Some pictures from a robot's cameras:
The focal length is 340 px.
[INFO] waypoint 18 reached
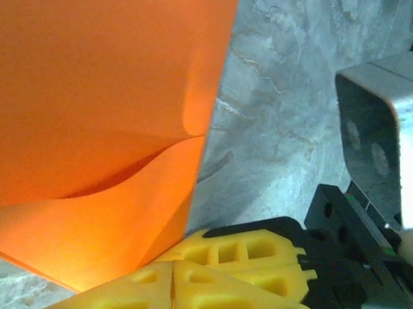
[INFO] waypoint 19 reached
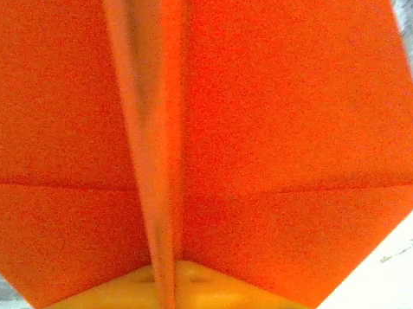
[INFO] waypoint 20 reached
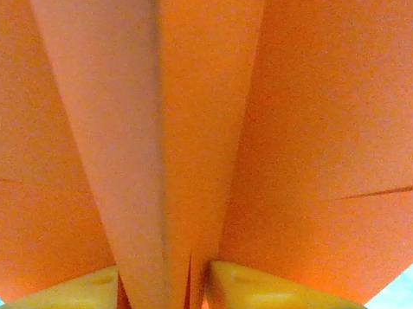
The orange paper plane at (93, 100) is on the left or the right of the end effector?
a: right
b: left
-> b
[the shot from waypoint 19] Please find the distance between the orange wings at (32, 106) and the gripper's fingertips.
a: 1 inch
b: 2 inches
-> b
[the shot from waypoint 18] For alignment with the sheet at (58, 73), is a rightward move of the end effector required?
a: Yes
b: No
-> b
